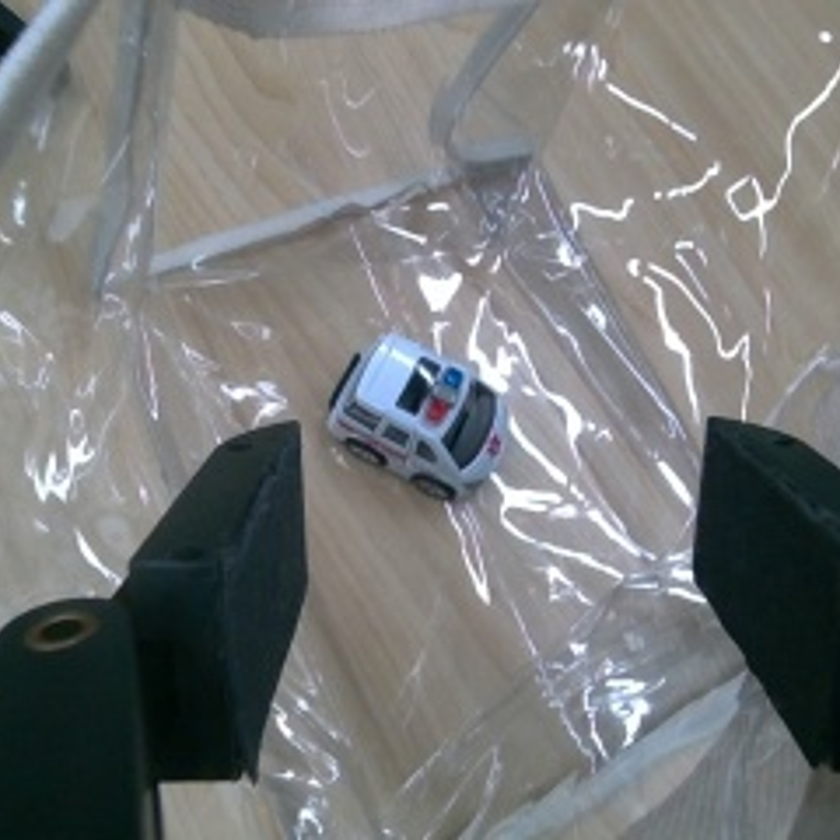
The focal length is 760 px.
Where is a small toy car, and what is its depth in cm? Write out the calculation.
Location: (418, 418)
Edge pixels: (345, 376), (500, 458)
Span in the image = √((500 − 345)² + (458 − 376)²) = 175 px
True span ≈ 6.2 cm
Distance = focal length × true span / span in the image = 760 × 6.2 / 175 = 26.9 cm
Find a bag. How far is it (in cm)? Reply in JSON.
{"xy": [694, 211], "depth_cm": 35.2}
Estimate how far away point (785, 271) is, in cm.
34.9
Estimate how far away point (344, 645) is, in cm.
26.0
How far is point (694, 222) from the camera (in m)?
0.35
